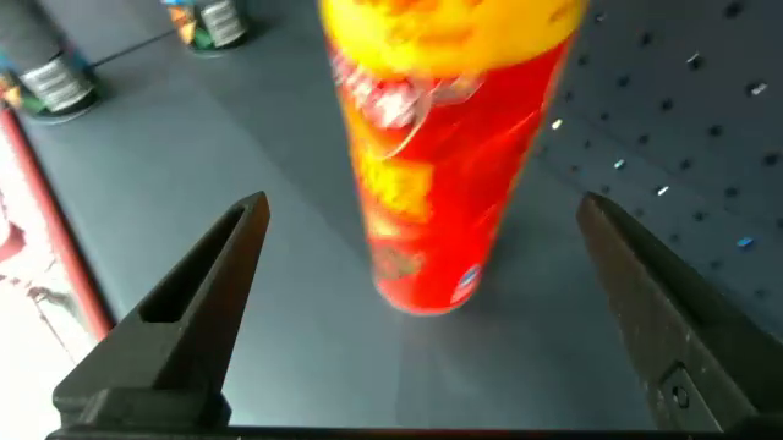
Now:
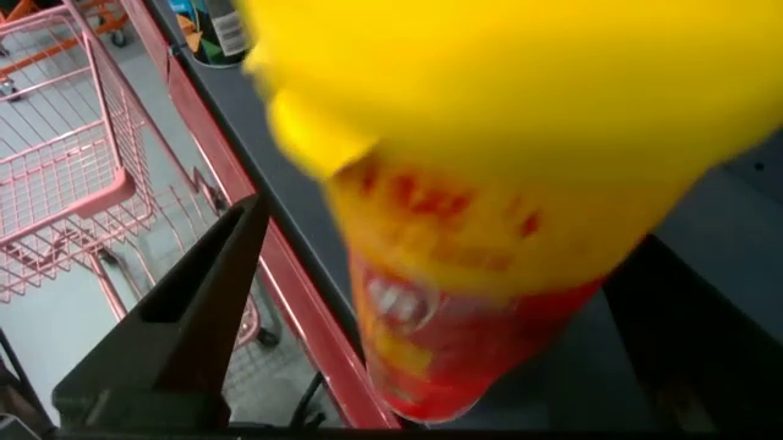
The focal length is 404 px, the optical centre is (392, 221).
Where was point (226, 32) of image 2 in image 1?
[45, 86]
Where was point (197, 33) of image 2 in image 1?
[10, 90]
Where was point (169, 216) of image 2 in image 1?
hidden
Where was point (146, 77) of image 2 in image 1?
hidden
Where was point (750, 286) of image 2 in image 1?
[584, 317]
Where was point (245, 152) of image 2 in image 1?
[68, 220]
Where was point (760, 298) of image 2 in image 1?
[592, 330]
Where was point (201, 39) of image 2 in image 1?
[17, 96]
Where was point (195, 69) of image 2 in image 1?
[24, 125]
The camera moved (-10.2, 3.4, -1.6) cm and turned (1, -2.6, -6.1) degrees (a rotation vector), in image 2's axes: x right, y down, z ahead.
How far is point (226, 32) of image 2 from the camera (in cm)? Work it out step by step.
Same point in image 1: (45, 86)
Lens distortion: small
Corrected for the turn = (45, 86) rotated by (-1, 2.6, 6.1) degrees = (93, 65)
Disparity in x = 93 - 226 = -133 px
Pixels from centre = 93 - 392 = -299 px
Depth = (focal length · move right - pixels from centre · move ahead) / disparity = (404 · (-10.2) - (-299) · (-1.6)) / (-133) = (-4120.8 - 478.4) / (-133) = -4599.2 / (-133) = 34.6 cm
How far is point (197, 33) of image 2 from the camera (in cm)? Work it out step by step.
Same point in image 1: (10, 90)
Lens distortion: small
Corrected for the turn = (10, 90) rotated by (-1, 2.6, 6.1) degrees = (60, 66)
Disparity in x = 60 - 197 = -137 px
Pixels from centre = 60 - 392 = -332 px
Depth = (focal length · move right - pixels from centre · move ahead) / disparity = (404 · (-10.2) - (-332) · (-1.6)) / (-137) = (-4120.8 - 531.2) / (-137) = -4652 / (-137) = 34.0 cm
